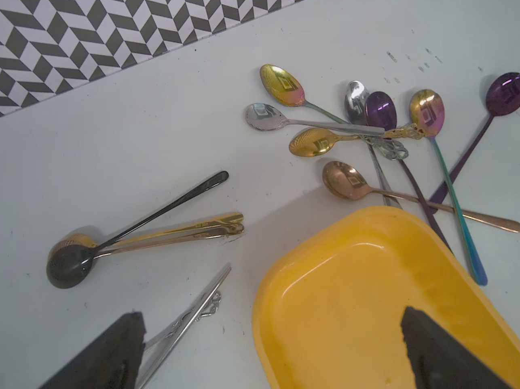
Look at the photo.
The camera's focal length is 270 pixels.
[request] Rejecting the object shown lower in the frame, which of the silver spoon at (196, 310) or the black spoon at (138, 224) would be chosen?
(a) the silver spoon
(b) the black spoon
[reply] b
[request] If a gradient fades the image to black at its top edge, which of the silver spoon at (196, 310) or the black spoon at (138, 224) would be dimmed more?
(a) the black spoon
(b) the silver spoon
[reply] a
